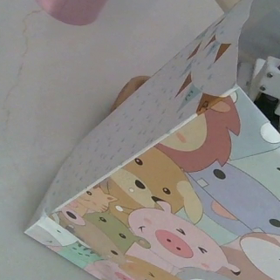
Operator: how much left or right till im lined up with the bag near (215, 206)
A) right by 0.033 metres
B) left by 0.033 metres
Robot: A
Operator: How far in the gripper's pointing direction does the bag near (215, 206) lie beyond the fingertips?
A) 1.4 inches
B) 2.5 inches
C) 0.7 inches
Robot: B
